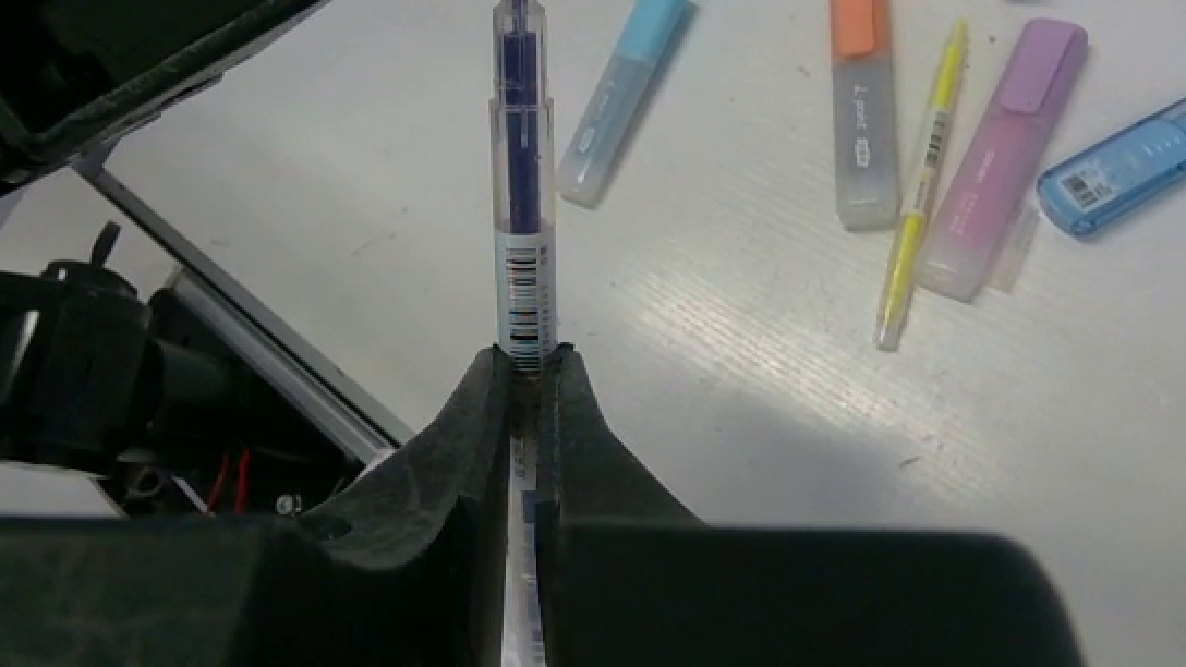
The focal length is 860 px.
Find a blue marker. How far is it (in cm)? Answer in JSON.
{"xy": [1134, 166], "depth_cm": 30.1}
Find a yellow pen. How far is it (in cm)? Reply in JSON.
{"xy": [897, 297], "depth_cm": 33.1}
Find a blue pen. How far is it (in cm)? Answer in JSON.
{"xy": [524, 129], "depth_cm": 12.7}
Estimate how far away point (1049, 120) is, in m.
0.324
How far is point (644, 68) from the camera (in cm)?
41.1
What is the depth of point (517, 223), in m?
0.132
